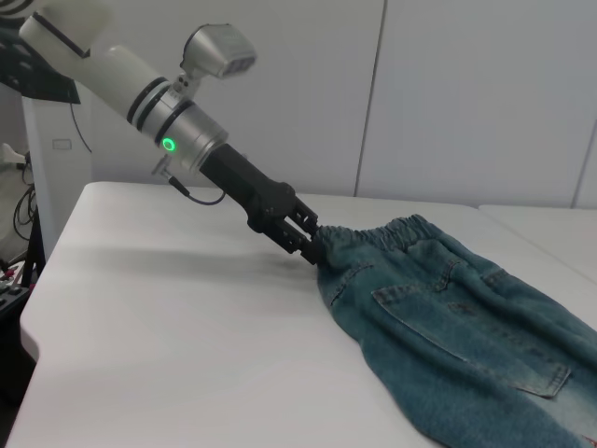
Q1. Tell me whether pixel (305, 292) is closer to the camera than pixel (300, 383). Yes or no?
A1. no

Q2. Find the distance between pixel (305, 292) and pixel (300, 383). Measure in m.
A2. 0.149

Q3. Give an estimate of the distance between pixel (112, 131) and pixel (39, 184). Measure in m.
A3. 0.917

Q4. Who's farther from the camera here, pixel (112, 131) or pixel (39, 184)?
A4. pixel (39, 184)

